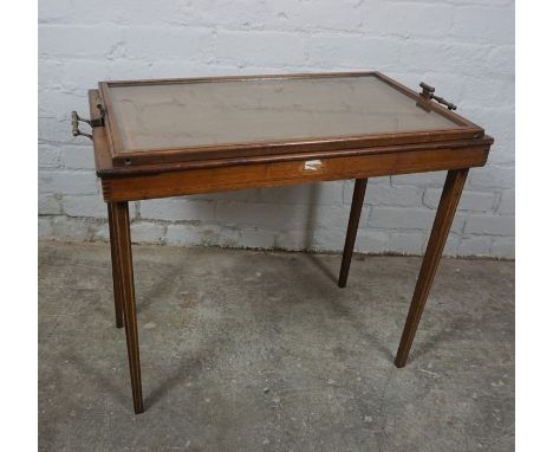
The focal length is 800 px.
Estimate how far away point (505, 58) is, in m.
1.846
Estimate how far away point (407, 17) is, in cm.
178.3
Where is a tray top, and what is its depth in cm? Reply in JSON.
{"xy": [260, 115], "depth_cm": 141.4}
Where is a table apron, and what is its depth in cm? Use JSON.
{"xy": [290, 174], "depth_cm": 130.7}
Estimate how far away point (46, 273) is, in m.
1.880
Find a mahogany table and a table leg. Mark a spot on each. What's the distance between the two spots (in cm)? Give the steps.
Mahogany table: pixel (271, 154), depth: about 128.4 cm
Table leg: pixel (129, 295), depth: about 136.2 cm
Difference across the image: about 33.7 cm
Depth difference = 136.2 - 128.4 = 7.8 cm
Straight-line distance = sqrt(difference across the image^2 + depth difference^2) = sqrt(33.7^2 + 7.8^2) = 34.6 cm
